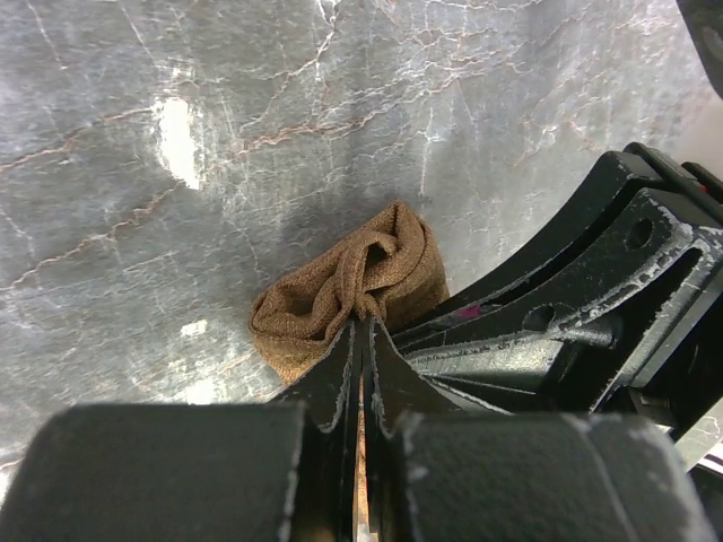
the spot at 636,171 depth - 12.1 centimeters
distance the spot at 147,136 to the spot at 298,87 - 4.4 centimeters
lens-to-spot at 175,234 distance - 12.2 centimeters
